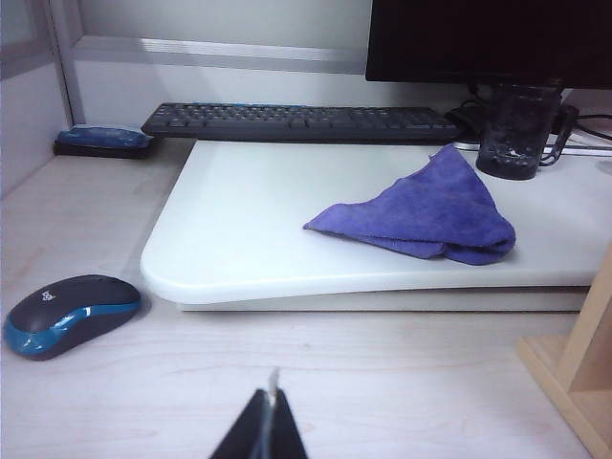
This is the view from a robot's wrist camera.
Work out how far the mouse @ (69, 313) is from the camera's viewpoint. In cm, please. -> 31.8
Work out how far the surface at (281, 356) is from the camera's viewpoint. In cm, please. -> 33.5
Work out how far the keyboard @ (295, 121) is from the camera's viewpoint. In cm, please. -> 63.2
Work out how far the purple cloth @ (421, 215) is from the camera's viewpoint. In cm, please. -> 36.9
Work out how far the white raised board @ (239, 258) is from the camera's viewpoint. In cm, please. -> 35.0
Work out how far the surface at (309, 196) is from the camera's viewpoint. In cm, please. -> 46.1
